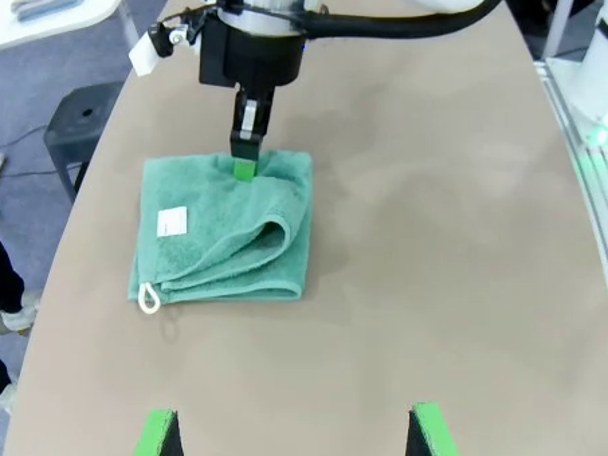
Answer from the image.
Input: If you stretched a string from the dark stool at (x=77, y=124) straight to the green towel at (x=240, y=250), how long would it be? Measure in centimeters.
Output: 112.8 cm
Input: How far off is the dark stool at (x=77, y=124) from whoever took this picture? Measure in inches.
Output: 51.1 in
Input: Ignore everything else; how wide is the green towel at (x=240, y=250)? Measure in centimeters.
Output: 17.6 cm
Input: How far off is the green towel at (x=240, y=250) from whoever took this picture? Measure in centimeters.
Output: 46.5 cm
